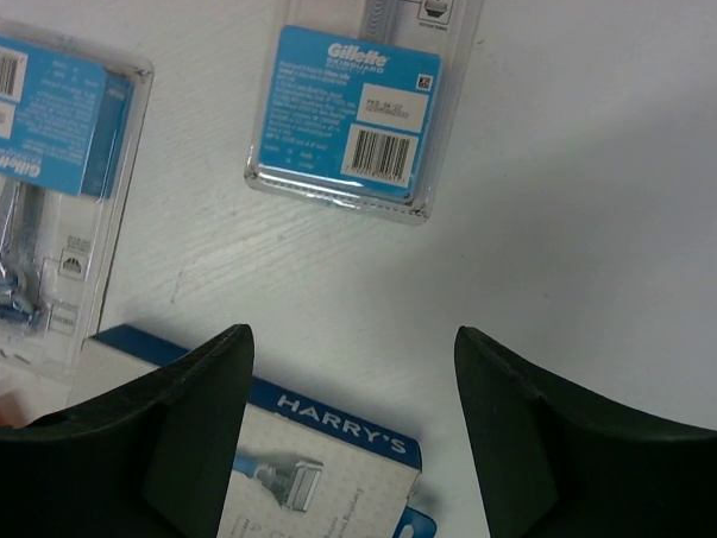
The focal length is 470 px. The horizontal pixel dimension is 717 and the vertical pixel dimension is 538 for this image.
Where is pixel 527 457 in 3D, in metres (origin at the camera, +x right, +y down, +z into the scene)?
(0.031, 0.034, 0.084)

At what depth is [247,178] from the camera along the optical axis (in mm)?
258

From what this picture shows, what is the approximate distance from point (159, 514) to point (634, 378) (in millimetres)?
254

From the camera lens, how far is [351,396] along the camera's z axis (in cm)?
26.8

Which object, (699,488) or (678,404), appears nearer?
(699,488)

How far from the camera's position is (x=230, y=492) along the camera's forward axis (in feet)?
0.797

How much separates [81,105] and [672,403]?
0.353 m

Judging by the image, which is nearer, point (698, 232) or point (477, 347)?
point (477, 347)

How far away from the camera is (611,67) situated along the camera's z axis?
0.237 metres

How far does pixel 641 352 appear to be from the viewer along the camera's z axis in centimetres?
25.2

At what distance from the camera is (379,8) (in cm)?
24.2

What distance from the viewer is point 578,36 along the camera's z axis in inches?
9.29

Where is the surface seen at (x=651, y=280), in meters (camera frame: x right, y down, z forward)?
(0.155, 0.006, 0.247)

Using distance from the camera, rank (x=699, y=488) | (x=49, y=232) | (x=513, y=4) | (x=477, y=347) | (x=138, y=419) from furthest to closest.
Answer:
(x=49, y=232), (x=513, y=4), (x=477, y=347), (x=138, y=419), (x=699, y=488)

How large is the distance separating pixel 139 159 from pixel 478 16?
0.652 ft

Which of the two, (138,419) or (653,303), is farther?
(653,303)

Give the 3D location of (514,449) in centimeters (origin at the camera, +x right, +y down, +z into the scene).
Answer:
(3.1, 3.6, 9.2)

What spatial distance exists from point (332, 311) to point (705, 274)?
0.653 feet

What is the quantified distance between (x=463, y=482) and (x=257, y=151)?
0.724 feet

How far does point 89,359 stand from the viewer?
24.2 cm

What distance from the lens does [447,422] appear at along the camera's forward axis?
26.5 centimetres

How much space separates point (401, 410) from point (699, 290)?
0.564 feet

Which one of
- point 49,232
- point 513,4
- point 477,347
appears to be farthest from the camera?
point 49,232
